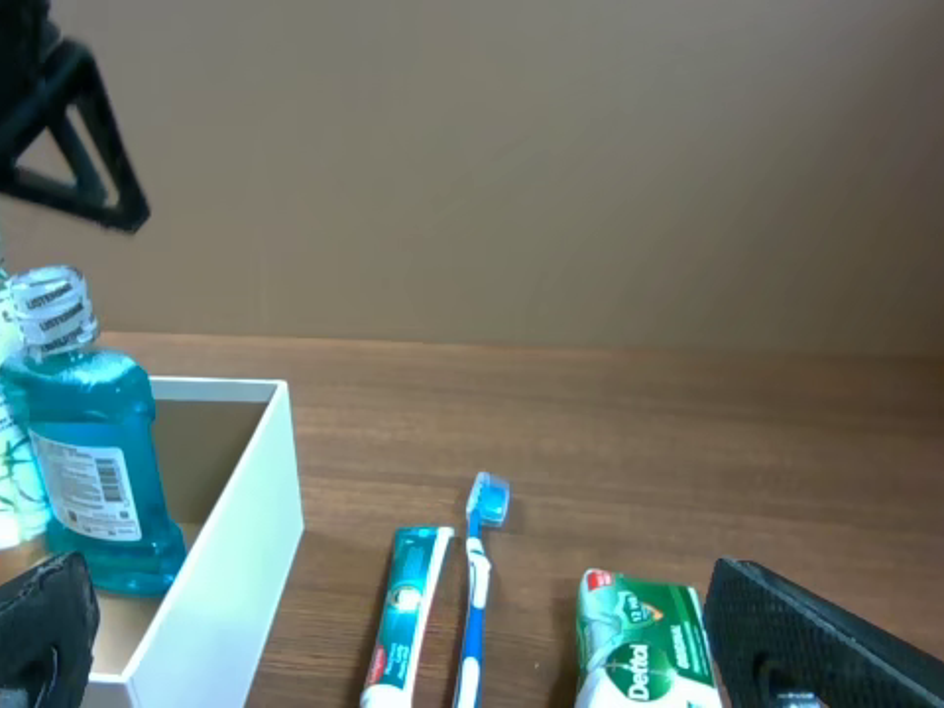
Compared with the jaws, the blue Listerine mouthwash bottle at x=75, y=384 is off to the left.
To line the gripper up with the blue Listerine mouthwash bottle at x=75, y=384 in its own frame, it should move 0.153 m to the left and 0.059 m down.
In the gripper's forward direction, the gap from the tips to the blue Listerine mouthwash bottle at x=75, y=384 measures 0.178 m.
